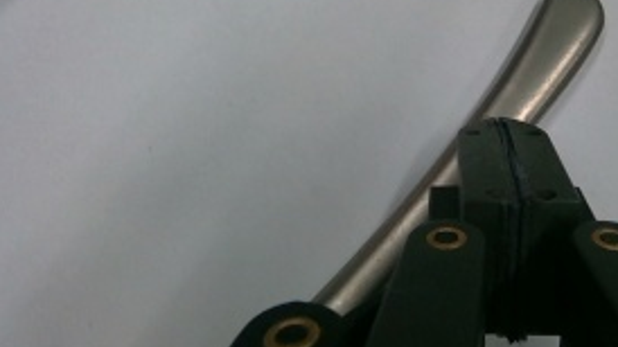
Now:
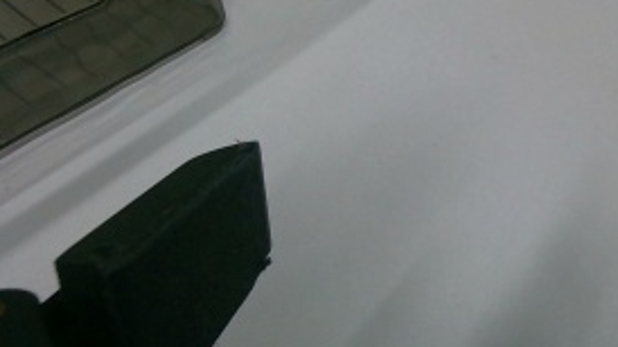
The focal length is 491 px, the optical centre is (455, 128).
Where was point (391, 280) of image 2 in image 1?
[189, 317]
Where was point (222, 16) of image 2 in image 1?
out of view
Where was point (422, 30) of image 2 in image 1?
out of view
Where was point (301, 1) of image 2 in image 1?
out of view
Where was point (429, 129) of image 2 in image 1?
[227, 80]
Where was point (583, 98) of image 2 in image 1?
out of view
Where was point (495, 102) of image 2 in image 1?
[319, 19]
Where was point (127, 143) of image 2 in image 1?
out of view
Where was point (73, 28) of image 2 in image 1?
out of view
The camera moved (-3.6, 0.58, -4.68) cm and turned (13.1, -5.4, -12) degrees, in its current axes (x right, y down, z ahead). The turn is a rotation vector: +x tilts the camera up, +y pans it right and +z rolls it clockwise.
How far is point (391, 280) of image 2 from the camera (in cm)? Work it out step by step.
In image 1: (189, 317)
Lens distortion: small
Without the rotation = (189, 317) rotated by (-13.1, 5.4, 12) degrees = (175, 384)
Shift in x = 175 − 391 = -216 px
Pixels from centre = 175 − 455 = -280 px
Depth = (focal length × move right − pixels from centre × move ahead) ÷ shift = (491 × (-3.6) − (-280) × (-4.68)) ÷ (-216) = (-1767.6 − 1310.4) ÷ (-216) = -3078 ÷ (-216) = 14.2 cm
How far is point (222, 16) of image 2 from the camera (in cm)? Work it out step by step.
In image 1: out of view, so can't triangulate
Estimated depth ≈ 19.1 cm
